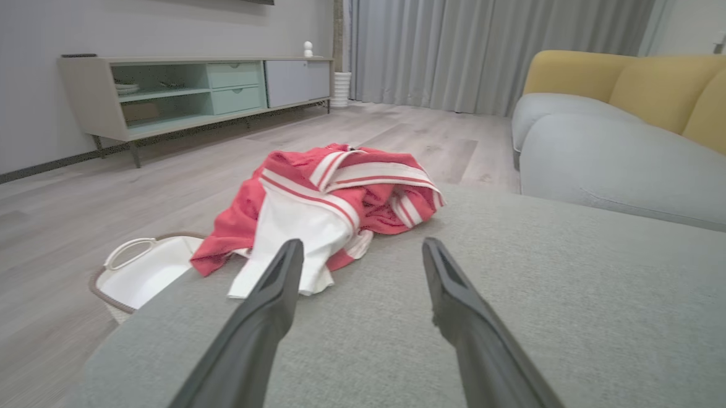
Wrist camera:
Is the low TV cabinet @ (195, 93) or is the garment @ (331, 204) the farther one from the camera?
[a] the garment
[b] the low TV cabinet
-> b
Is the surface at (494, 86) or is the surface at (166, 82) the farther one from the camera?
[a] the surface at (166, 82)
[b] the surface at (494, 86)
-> b
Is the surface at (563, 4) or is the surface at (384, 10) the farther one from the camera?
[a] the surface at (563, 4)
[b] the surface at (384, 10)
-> b
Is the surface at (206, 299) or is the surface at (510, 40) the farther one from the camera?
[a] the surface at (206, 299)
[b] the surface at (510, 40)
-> b
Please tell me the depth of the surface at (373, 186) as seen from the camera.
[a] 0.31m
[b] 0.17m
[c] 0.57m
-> a
